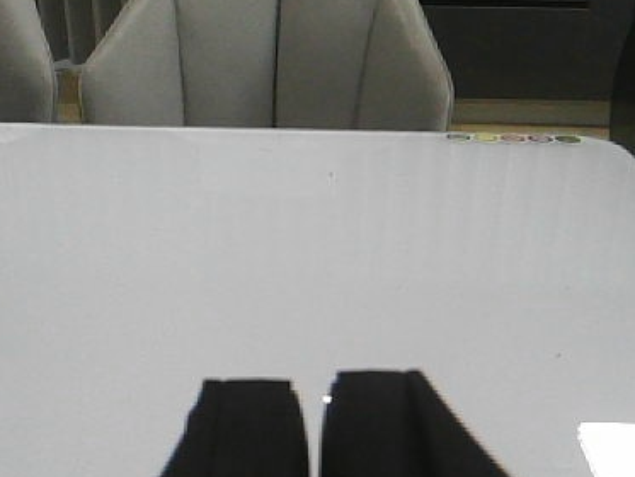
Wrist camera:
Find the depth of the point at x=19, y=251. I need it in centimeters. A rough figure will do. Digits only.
60
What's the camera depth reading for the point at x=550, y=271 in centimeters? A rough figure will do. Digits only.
60
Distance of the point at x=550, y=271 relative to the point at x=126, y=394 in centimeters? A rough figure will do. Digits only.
31
